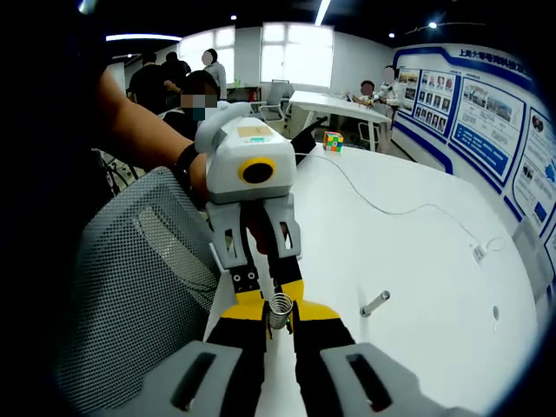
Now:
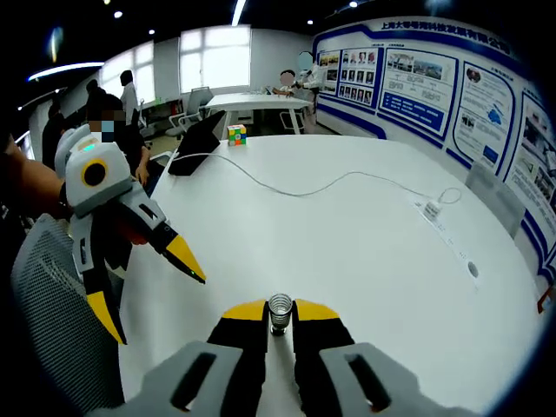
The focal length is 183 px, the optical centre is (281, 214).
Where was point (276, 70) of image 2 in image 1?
[356, 78]
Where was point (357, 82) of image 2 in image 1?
[433, 107]
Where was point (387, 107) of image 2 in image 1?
[458, 139]
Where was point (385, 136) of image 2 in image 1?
[452, 170]
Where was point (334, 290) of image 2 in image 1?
[405, 294]
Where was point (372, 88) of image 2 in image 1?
[447, 116]
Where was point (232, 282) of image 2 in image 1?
[337, 271]
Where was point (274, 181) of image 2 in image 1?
[368, 195]
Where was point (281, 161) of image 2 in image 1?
[373, 178]
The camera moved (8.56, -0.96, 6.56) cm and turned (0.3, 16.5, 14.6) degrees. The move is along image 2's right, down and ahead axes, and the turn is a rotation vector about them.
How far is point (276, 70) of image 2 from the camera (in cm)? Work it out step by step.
Match in image 1: (356, 78)
Lens distortion: too large to triangulate
Depth by eye ≈ 328.6 cm
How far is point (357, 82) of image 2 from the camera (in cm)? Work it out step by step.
Match in image 1: (433, 107)
Lens distortion: too large to triangulate
Depth by eye ≈ 228.1 cm
